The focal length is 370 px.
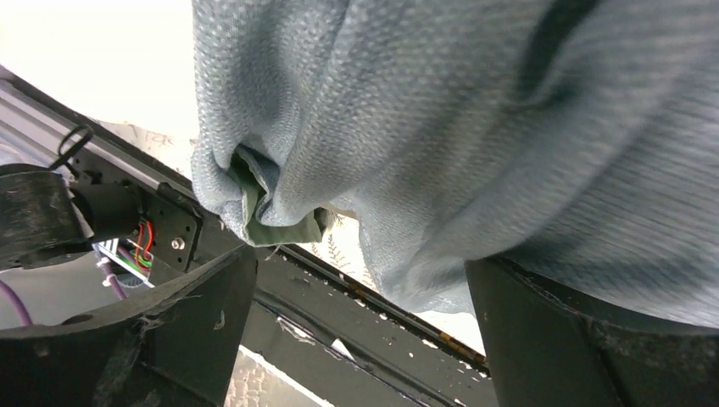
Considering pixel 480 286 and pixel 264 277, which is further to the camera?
pixel 264 277

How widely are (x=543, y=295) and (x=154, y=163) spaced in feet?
1.42

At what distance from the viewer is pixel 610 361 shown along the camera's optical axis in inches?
2.46

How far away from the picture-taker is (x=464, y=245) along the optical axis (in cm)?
12.1

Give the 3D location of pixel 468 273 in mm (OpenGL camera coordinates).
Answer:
(42, -26, -144)

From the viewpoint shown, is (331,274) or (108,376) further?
(331,274)

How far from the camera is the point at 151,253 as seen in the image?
0.43 m

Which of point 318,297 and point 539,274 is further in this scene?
point 318,297

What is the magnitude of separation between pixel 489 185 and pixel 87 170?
19.76 inches

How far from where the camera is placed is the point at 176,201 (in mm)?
408

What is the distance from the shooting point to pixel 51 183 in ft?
1.05

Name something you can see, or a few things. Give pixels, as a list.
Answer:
- grey-blue pillowcase (475,111)

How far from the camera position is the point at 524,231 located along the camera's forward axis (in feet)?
0.33

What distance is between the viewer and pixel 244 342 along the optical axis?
1.313 ft

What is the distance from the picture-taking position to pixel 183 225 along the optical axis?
1.323 feet

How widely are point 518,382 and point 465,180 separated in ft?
0.19

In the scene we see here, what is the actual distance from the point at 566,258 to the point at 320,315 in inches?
11.60

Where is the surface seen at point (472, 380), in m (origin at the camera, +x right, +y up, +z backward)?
(0.097, -0.153, -0.323)
